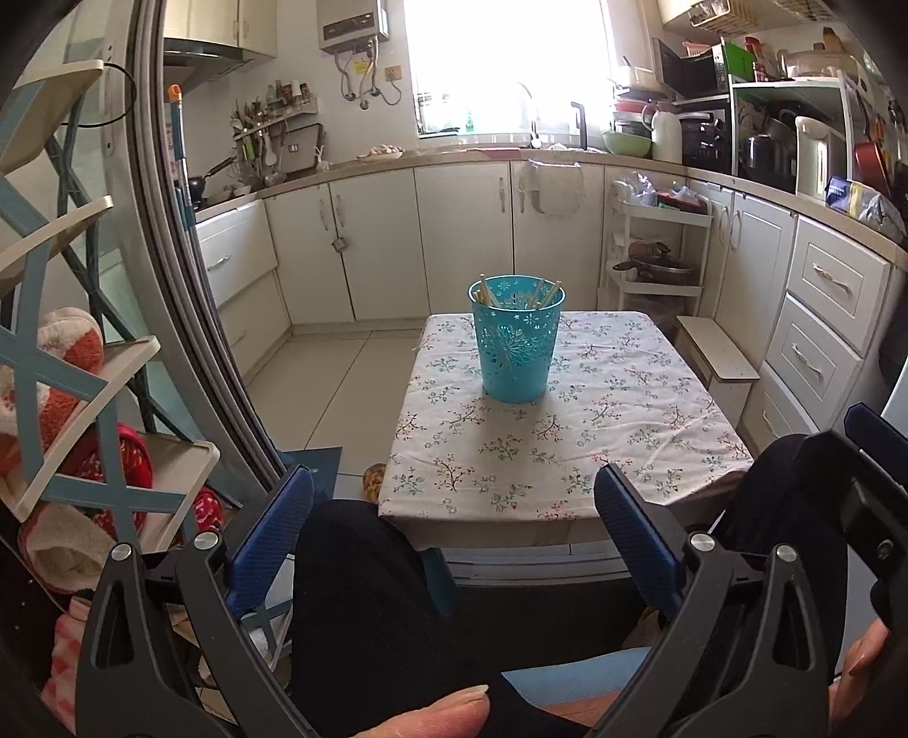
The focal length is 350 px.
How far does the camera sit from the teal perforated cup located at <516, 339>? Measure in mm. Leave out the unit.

446

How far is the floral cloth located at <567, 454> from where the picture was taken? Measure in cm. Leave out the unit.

41.8

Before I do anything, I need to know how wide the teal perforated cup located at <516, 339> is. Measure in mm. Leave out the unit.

110

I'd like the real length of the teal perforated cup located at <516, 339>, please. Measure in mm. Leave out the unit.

199

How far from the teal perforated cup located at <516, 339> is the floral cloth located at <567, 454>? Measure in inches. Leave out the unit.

6.4

